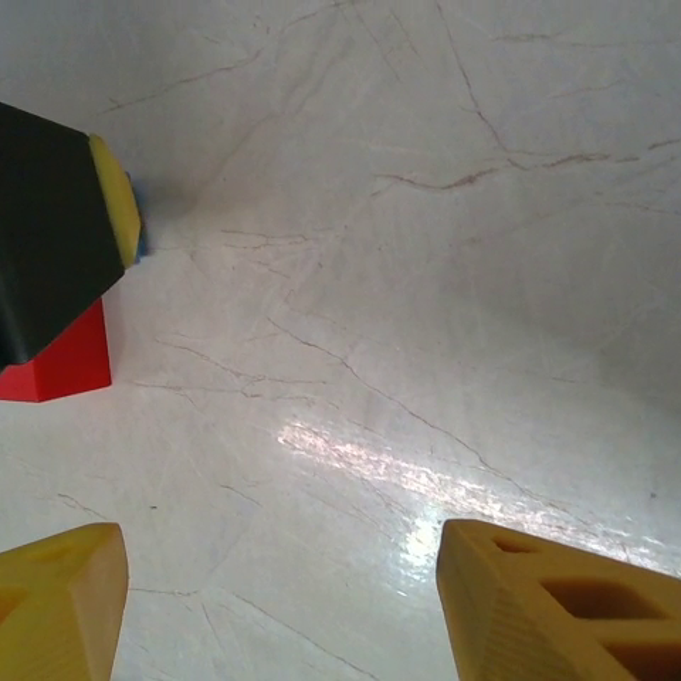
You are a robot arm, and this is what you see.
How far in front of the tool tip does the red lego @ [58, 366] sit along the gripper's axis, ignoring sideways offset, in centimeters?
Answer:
Approximately 10.5 cm
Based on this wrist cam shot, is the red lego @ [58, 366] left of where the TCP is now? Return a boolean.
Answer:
True
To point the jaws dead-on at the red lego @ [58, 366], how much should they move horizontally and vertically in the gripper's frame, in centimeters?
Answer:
Left: 7.7 cm, then down: 2.2 cm
